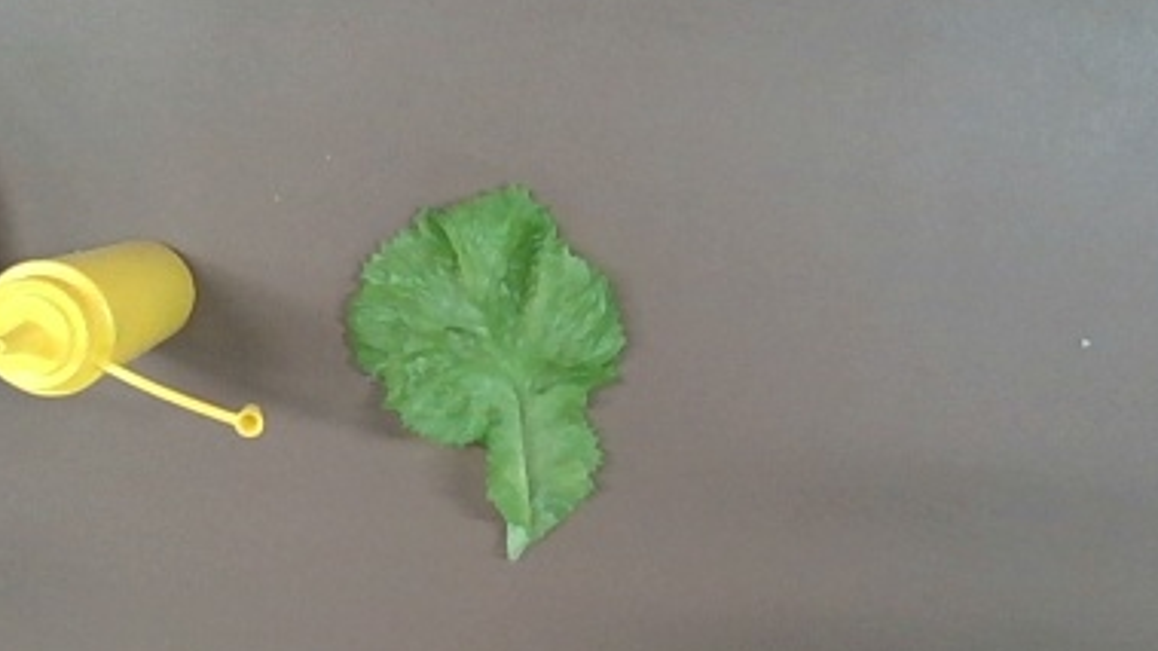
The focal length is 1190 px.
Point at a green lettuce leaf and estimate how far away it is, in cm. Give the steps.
Pixel: (490, 334)
Endpoints: (407, 229), (598, 467)
Size in the image = sqrt((598 - 407)^2 + (467 - 229)^2) = 305 px
True size ≈ 14.0 cm
Distance from the camera = focal length * true size / size in the image = 1190 * 14.0 / 305 = 54.6 cm
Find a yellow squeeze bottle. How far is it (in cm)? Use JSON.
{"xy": [62, 325], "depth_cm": 39.9}
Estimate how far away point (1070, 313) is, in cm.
54.7
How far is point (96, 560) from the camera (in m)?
0.577
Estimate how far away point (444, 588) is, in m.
0.581
